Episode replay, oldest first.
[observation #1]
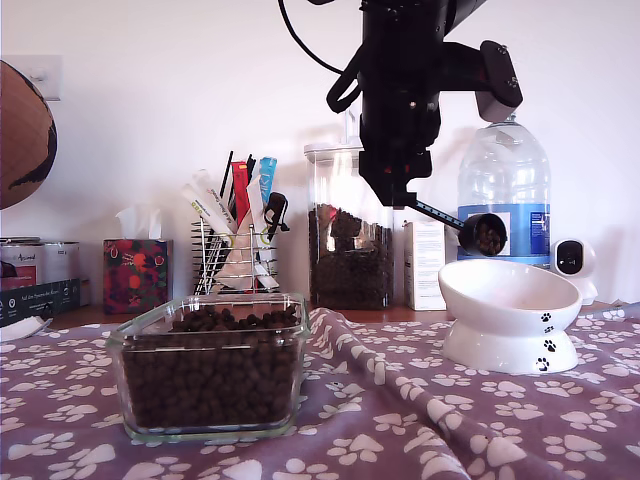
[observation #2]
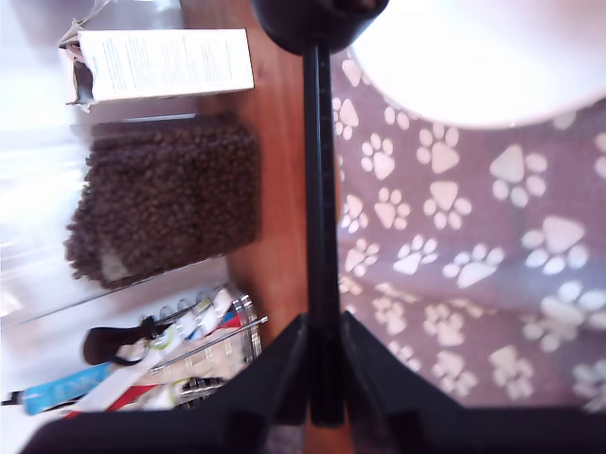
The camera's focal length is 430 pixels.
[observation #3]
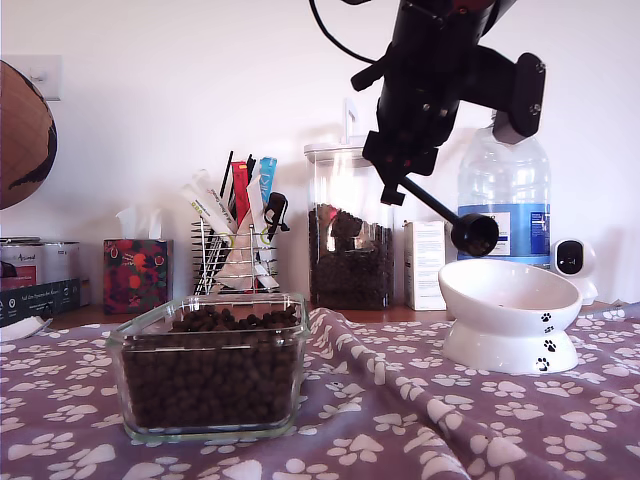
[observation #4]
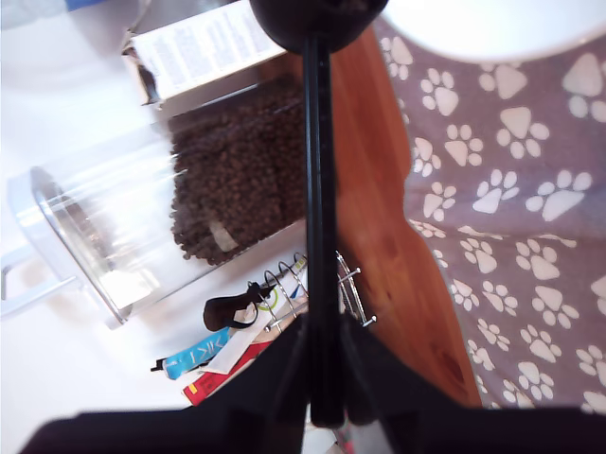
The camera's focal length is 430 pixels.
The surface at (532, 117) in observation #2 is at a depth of 15 centimetres.
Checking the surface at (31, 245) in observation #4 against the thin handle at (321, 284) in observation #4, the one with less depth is the thin handle at (321, 284) in observation #4.
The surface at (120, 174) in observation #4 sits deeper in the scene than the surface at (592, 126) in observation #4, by 26 centimetres.
